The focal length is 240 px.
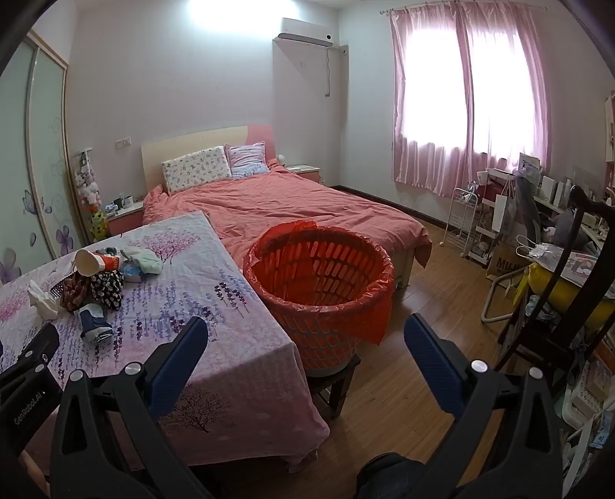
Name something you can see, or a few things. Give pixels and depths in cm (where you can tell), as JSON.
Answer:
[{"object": "salmon cover", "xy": [288, 207], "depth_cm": 146.9}, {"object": "dark chair", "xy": [580, 281]}, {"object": "cup", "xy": [90, 263]}]

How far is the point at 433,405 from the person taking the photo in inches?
29.22

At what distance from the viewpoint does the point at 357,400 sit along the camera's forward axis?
2.709ft

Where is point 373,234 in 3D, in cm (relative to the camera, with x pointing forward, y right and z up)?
(110.3, 31.9, 7.8)

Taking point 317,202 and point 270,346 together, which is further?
point 317,202

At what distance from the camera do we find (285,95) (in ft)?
8.132

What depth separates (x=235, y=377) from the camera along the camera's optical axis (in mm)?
231

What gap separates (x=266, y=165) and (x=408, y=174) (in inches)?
63.80

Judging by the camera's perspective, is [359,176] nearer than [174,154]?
No

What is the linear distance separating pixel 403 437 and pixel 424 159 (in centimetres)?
249.9

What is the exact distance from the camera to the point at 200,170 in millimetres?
2060

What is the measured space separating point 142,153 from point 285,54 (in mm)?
2065

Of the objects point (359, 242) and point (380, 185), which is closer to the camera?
point (359, 242)

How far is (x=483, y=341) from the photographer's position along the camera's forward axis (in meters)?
0.989

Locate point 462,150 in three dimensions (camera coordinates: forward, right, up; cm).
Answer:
(178.6, 150.0, 96.8)

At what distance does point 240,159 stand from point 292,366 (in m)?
2.425

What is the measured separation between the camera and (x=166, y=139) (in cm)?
190.7

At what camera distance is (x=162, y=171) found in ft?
6.479
